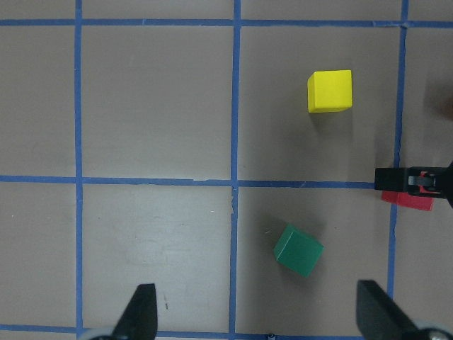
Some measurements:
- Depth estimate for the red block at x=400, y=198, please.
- 0.441 meters
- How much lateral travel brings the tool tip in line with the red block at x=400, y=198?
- 0.219 meters right
